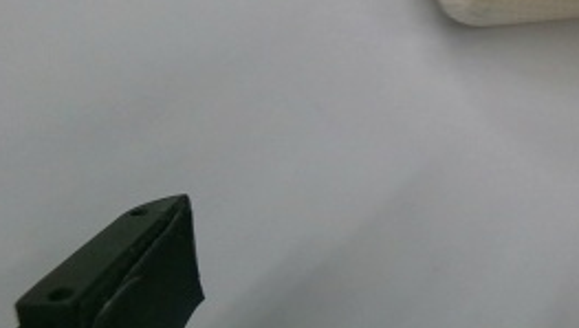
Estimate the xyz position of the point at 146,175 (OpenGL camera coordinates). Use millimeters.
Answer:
(-45, -4, -159)

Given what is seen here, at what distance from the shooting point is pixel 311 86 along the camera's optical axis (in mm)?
182

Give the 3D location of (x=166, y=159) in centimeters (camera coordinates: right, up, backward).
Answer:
(-3.9, 0.1, -16.2)

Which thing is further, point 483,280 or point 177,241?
point 483,280

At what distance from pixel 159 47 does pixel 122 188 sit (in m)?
0.059

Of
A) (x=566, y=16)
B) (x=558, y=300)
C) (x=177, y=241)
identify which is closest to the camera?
(x=177, y=241)

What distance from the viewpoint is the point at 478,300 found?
14.3 cm

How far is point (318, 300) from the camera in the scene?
14.1 cm

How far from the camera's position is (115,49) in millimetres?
183

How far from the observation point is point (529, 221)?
0.158 metres

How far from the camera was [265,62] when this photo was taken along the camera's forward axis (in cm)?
18.6

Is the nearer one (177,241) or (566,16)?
(177,241)

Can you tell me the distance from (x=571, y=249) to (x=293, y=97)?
11.2cm

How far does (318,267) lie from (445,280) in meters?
0.041

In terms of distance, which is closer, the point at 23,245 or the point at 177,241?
the point at 177,241

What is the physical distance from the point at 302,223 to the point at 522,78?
0.379 ft

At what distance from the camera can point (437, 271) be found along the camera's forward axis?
0.147 meters

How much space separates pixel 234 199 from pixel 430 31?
4.44 inches

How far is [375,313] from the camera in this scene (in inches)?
5.50

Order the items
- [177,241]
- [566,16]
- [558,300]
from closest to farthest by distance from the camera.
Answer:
[177,241], [558,300], [566,16]

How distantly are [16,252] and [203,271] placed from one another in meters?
0.052

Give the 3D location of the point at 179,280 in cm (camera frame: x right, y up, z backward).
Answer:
(-2.0, -2.1, -9.0)

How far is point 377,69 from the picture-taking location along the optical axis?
0.188m
